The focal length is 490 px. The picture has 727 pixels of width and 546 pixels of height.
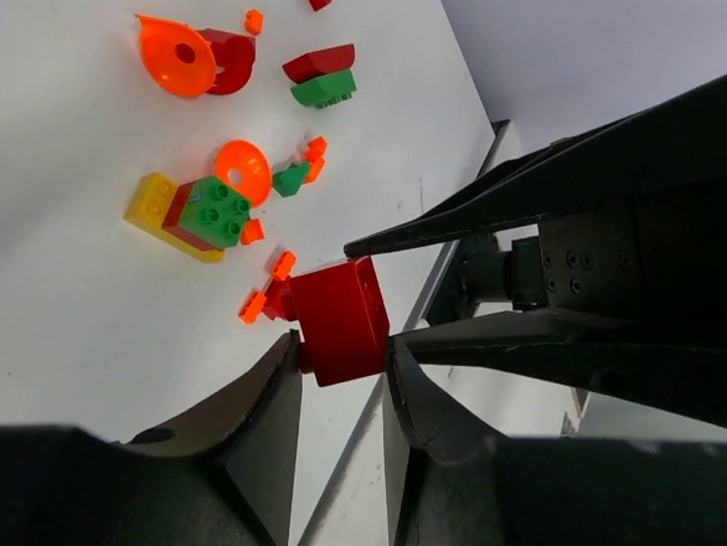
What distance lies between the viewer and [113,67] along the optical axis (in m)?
0.299

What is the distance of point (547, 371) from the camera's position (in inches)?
5.48

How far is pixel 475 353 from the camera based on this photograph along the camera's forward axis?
0.148 meters

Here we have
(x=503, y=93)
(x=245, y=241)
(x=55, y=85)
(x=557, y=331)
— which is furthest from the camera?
(x=503, y=93)

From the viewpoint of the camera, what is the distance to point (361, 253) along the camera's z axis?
160 mm

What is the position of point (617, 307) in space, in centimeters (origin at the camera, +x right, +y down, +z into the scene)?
(8.3, 1.1, 15.8)

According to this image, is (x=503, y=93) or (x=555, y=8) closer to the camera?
(x=555, y=8)

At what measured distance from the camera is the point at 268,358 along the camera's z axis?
4.76 inches

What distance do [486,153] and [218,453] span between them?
697 mm

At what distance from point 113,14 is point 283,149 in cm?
14.7

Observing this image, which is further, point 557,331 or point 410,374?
point 557,331

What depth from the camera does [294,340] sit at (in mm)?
136

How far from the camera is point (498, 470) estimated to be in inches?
1.30

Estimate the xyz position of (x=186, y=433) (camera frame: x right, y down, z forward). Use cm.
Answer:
(-2.7, 2.4, 7.3)

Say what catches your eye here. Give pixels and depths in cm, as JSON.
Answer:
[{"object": "orange disc", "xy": [178, 57], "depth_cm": 31.7}]

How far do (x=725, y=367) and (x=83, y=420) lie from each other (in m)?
0.301

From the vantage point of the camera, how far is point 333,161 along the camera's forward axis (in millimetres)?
449

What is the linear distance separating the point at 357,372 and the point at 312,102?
0.333 metres
